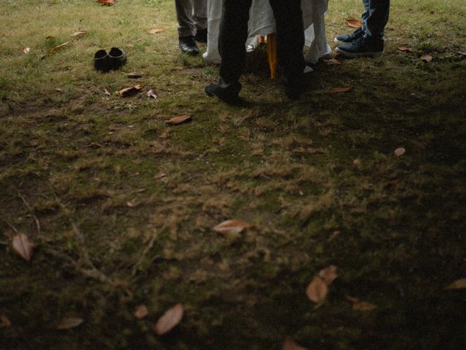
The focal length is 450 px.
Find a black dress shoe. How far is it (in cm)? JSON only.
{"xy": [225, 91], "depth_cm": 220.5}
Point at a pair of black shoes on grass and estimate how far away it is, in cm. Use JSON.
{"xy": [109, 60], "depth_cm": 255.9}
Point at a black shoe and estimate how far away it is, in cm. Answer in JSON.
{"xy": [362, 48], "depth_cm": 263.2}
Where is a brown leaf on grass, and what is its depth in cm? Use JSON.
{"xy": [231, 227], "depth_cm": 156.5}
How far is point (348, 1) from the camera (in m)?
3.565
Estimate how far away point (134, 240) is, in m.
1.547
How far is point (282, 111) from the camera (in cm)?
212.7
